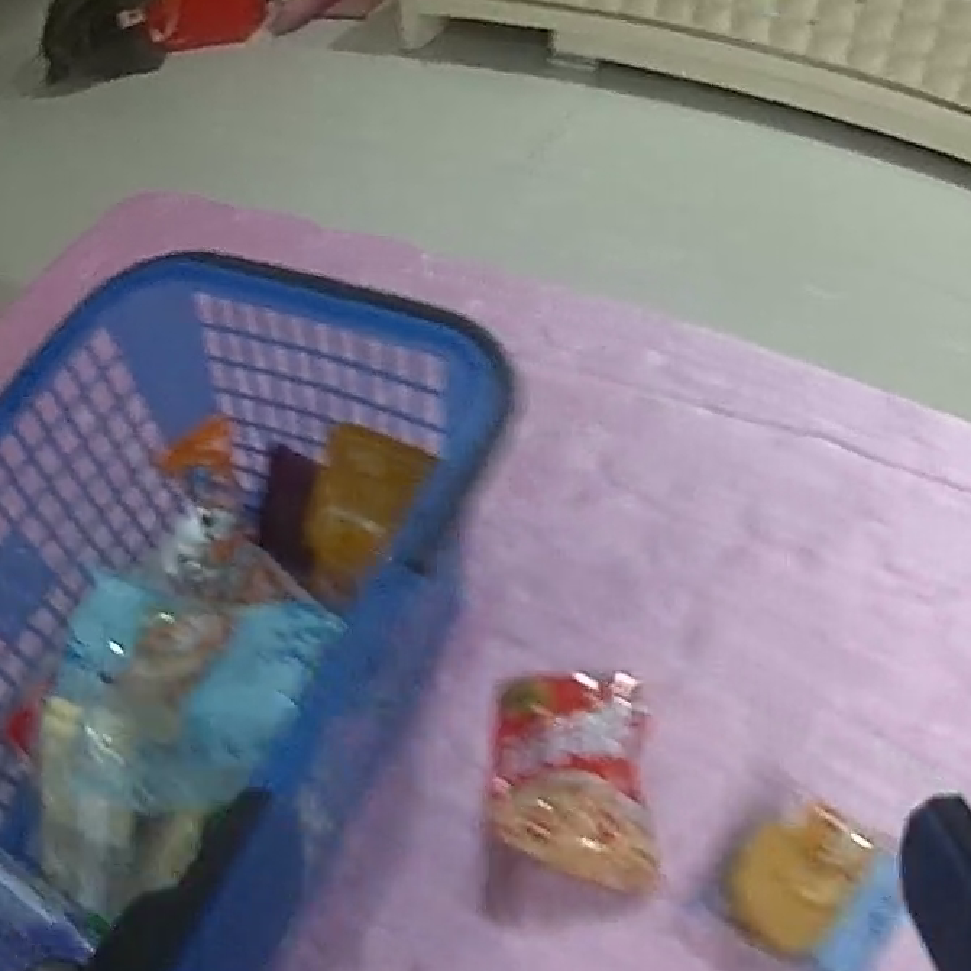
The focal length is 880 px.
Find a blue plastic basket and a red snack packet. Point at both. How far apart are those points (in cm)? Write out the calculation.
Blue plastic basket: at (54, 492), depth ≈ 27.9 cm
Red snack packet: at (567, 734), depth ≈ 31.8 cm
Gap across the image ≈ 20.9 cm
Depth gap = 31.8 - 27.9 = 3.9 cm
Total distance = sqrt(gap across the image^2 + depth gap^2) = sqrt(20.9^2 + 3.9^2) = 21.3 cm
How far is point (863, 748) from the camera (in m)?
0.333
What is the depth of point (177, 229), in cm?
47.7
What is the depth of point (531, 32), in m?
1.448
